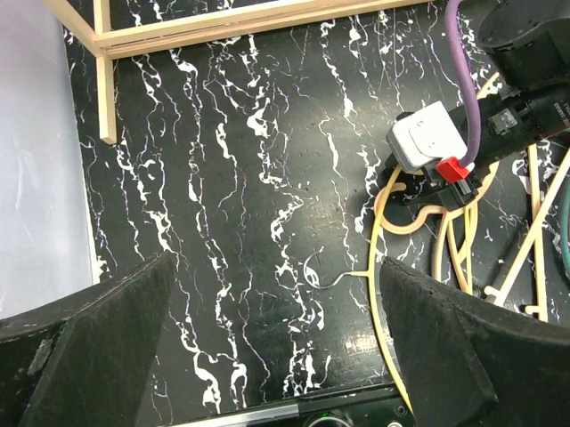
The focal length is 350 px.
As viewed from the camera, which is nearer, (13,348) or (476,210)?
(13,348)

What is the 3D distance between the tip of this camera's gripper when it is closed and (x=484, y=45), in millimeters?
248

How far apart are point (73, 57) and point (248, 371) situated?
52.2cm

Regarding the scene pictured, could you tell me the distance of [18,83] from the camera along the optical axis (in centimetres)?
43.3

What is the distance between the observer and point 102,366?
0.091m

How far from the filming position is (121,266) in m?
0.468

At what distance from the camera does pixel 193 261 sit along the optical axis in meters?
0.461

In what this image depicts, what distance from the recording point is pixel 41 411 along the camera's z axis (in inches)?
2.78

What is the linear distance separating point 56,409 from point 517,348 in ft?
0.304

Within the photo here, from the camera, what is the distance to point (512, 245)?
1.408 ft

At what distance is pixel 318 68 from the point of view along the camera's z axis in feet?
1.599

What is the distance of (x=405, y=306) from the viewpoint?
11.5 cm

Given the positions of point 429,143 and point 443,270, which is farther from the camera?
point 443,270

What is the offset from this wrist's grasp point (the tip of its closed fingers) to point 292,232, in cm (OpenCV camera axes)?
(2.0, 0.3, 30.6)

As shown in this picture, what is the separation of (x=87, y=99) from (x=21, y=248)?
0.791 feet

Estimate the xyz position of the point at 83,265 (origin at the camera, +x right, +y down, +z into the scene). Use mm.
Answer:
(-264, 67, 468)

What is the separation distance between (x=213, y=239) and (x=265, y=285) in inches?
3.61

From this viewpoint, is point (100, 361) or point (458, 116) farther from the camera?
point (458, 116)

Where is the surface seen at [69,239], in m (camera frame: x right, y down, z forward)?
(-0.279, 0.032, 0.464)

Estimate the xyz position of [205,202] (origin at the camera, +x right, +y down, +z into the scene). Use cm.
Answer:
(-9.9, -1.8, 47.2)

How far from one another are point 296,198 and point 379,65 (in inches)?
8.68

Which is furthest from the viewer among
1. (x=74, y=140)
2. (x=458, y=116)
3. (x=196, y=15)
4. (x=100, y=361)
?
(x=74, y=140)

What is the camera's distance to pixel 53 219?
0.449m

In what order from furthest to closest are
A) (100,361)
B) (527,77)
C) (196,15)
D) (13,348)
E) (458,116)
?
1. (196,15)
2. (458,116)
3. (527,77)
4. (100,361)
5. (13,348)

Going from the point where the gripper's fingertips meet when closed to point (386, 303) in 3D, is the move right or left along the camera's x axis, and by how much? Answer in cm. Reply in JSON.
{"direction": "right", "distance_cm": 4.4}

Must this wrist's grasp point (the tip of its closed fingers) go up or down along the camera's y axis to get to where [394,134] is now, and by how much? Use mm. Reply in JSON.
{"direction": "up", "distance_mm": 85}

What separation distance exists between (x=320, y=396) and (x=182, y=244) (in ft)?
0.849
